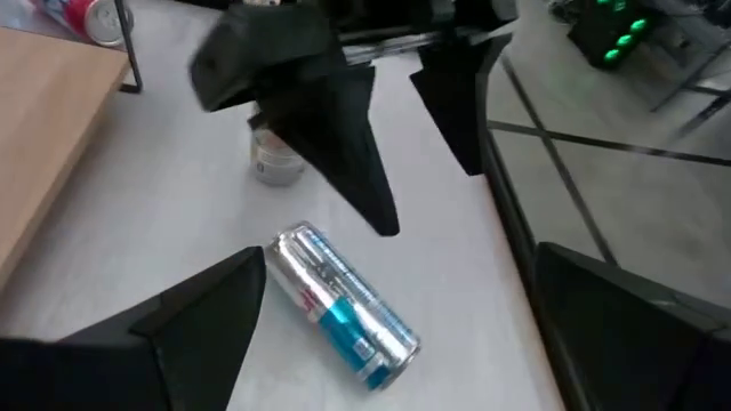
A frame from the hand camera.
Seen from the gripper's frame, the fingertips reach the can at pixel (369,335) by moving 7 mm left, 123 mm down and 119 mm forward.
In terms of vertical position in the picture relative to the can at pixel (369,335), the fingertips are further up.
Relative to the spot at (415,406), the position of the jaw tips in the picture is higher.
